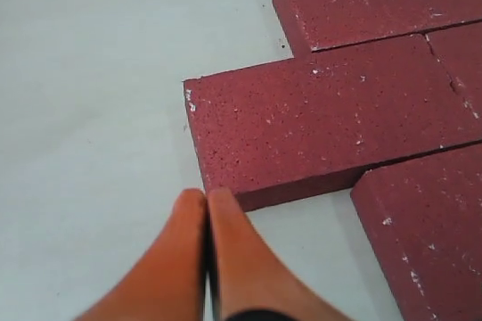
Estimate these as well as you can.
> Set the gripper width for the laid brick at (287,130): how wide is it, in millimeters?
About 127 mm
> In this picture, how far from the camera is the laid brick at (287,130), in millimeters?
About 379 mm
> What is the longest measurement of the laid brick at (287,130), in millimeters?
About 235 mm
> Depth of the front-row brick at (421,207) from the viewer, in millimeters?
About 338 mm
